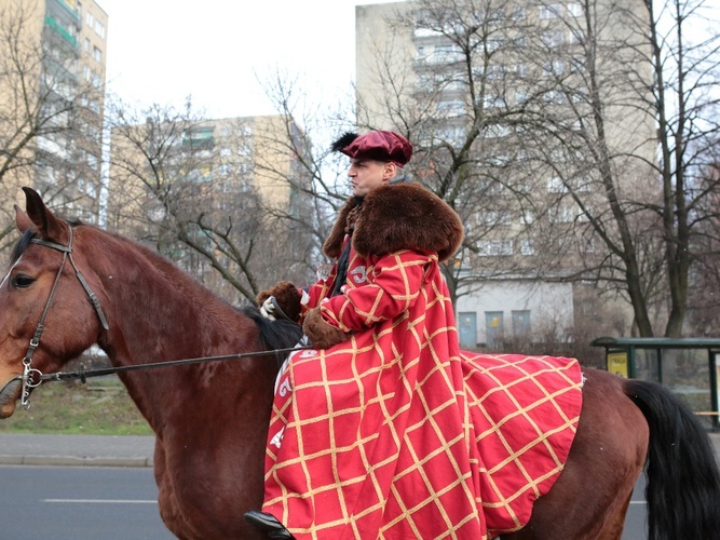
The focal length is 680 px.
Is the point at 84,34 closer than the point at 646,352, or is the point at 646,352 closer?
the point at 646,352

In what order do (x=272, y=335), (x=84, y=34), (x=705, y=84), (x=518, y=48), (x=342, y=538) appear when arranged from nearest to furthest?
1. (x=342, y=538)
2. (x=272, y=335)
3. (x=518, y=48)
4. (x=705, y=84)
5. (x=84, y=34)

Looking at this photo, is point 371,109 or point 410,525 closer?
point 410,525

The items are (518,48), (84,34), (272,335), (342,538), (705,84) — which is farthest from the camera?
(84,34)

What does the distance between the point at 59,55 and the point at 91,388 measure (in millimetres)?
10355

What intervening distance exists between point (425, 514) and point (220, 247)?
48.3 feet

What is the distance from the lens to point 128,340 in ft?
9.93

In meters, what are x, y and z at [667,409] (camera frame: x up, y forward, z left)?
(-0.70, 3.40, -1.54)

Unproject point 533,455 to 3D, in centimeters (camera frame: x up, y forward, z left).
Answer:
(-82, 300, -77)

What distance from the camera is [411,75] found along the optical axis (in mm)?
17466

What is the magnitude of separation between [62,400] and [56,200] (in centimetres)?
592

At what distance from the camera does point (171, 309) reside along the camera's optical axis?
307 centimetres

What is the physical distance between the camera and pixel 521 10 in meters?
15.5

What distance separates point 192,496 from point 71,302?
940 mm

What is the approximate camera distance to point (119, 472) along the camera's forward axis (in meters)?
10.9

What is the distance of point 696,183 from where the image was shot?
870 inches

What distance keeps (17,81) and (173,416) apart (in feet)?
65.5

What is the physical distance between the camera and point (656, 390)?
3.49 metres

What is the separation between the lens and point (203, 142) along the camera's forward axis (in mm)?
18739

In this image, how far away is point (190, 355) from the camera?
3.06 m

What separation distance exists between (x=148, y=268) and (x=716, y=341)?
49.4 feet

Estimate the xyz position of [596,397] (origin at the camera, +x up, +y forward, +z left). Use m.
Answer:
(-0.62, 3.31, -1.15)

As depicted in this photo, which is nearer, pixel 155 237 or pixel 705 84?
pixel 155 237
